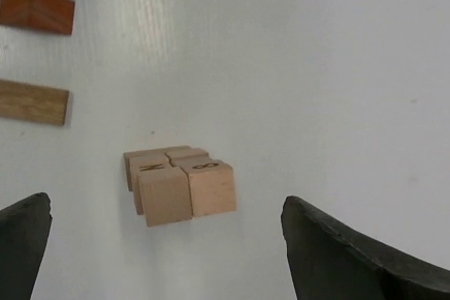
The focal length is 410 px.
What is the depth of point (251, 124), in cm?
38.4
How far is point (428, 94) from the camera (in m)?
0.413
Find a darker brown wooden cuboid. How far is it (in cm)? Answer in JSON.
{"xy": [30, 7], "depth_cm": 31.0}
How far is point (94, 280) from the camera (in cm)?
37.9
